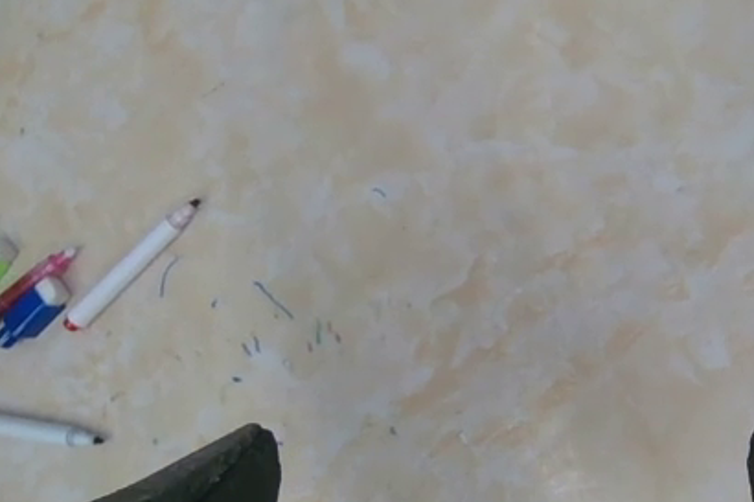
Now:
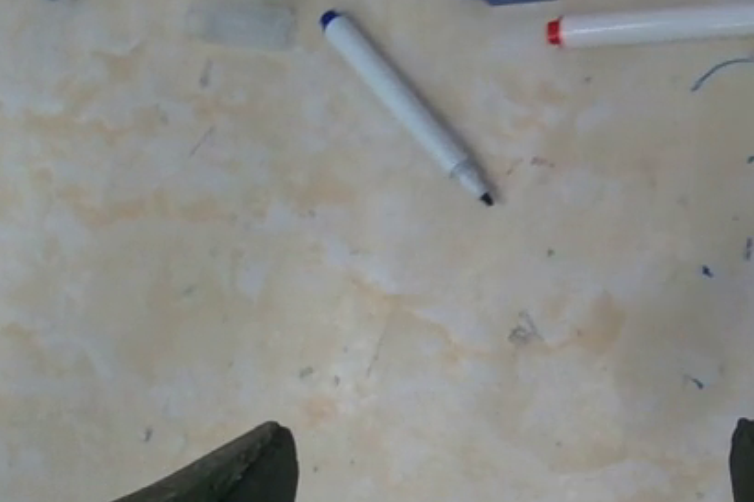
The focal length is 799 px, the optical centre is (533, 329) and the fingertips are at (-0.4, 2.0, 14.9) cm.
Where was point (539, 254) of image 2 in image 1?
[150, 446]
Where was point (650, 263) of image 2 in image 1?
[207, 400]
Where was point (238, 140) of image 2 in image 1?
out of view
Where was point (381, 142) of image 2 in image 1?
[27, 461]
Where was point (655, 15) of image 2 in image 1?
[110, 275]
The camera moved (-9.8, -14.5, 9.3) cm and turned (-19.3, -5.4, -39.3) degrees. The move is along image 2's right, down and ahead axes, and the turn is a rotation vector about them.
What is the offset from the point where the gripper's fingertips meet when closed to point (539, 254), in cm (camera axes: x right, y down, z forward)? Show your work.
Match in image 1: (150, 446)
Lens distortion: small
Without the rotation = (150, 446) rotated by (19.3, 5.4, 39.3) degrees = (318, -57)
Shift in y = -57 − 254 = -311 px
Pixels from centre = -57 − 329 = -386 px
Depth = (focal length × move down − pixels from centre × move ahead) / shift = (799 × (-14.5) − (-386) × 9.3) / (-311) = (-11585.5 − (-3589.8)) / (-311) = -7995.7 / (-311) = 25.7 cm
Right of the camera = (x − centre x) × depth / focal length = (539 − 533) × 25.7 / 799 = 0.2 cm
Down from the camera = (y − centre y) × depth / focal length = (254 − 329) × 25.7 / 799 = -2.4 cm
From the fingertips = (right, down, depth) − fingertips = (0.2, -2.4, 25.7) − (-0.4, 2.0, 14.9) = (0.6, -4.4, 10.8) cm
Between the fingers? no
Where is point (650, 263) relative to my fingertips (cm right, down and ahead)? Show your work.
Match in image 1: (207, 400)
Lens distortion: small
Without the rotation = (207, 400) rotated by (19.3, 5.4, 39.3) degrees = (389, -61)
Shift in y = -61 − 263 = -324 px
Pixels from centre = -61 − 329 = -390 px
Depth = (focal length × move down − pixels from centre × move ahead) / shift = (799 × (-14.5) − (-390) × 9.3) / (-324) = (-11585.5 − (-3627)) / (-324) = -7958.5 / (-324) = 24.6 cm
Right of the camera = (x − centre x) × depth / focal length = (650 − 533) × 24.6 / 799 = 3.6 cm
Down from the camera = (y − centre y) × depth / focal length = (263 − 329) × 24.6 / 799 = -2.0 cm
From the fingertips = (right, down, depth) − fingertips = (3.6, -2.0, 24.6) − (-0.4, 2.0, 14.9) = (4.0, -4.0, 9.7) cm
Between the fingers? no
